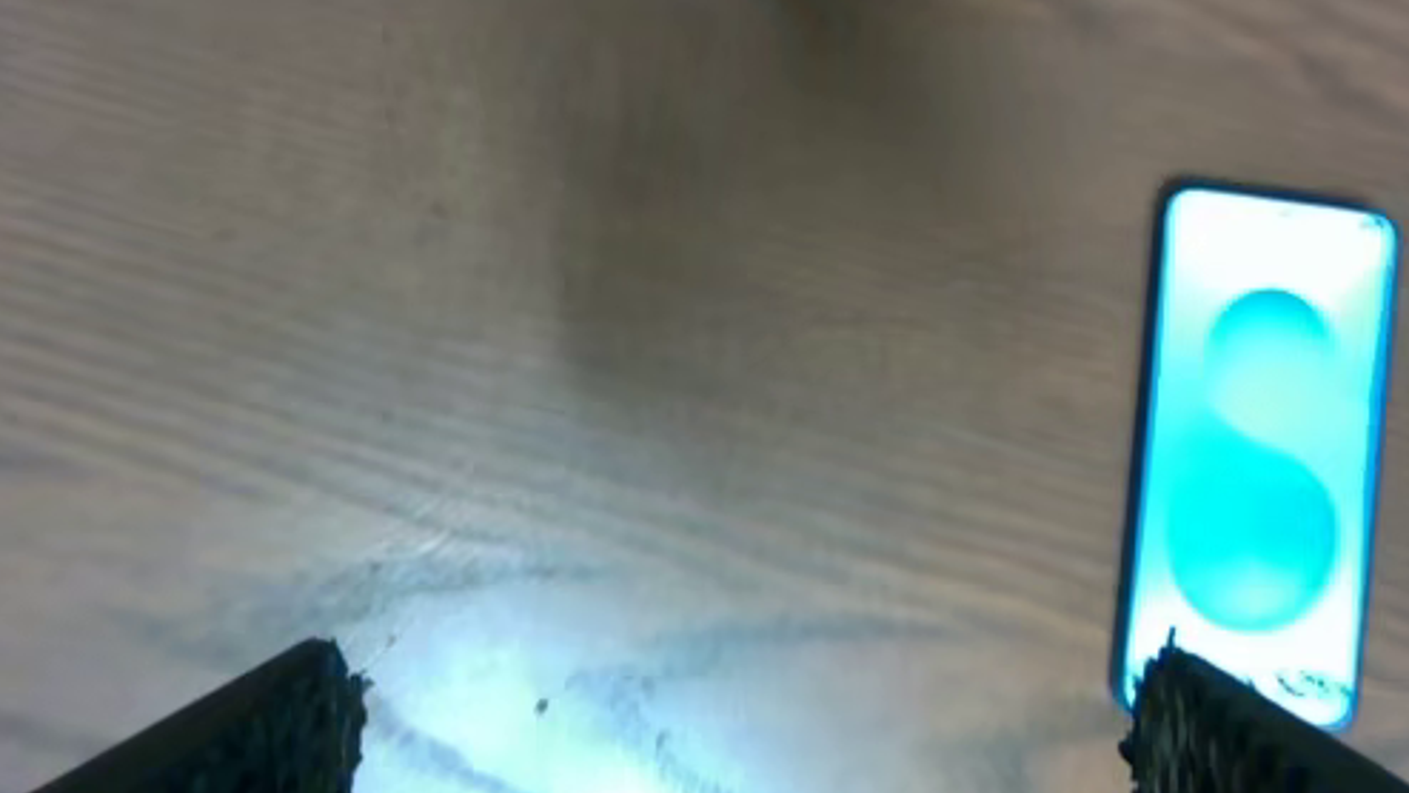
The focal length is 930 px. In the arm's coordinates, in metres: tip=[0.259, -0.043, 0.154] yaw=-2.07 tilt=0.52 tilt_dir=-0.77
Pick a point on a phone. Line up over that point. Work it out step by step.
Phone: pixel (1270, 272)
Going straight down, the gripper lands at: (660, 511)
Gap right in the image: about 0.179 m
Gap up in the image: about 0.071 m
Image right, in the arm's axes = (cos(yaw), sin(yaw)) = (cos(-2.07), sin(-2.07)) = (-0.479, -0.878)
Image up, in the arm's axes = (-sin(yaw), cos(yaw)) = (0.878, -0.479)
Move = gap right * image right + gap up * image up = 0.179 * (-0.479, -0.878) + 0.071 * (0.878, -0.479) = (-0.023, -0.191) m
New position = tip + move = (0.259, -0.043) + (-0.023, -0.191) = (0.236, -0.234) m
Distance to move = sqrt((-0.023)^2 + (-0.191)^2) = 0.192 m
Already lined up (within 0.02 m)? 0.192 >= 0.02, so no
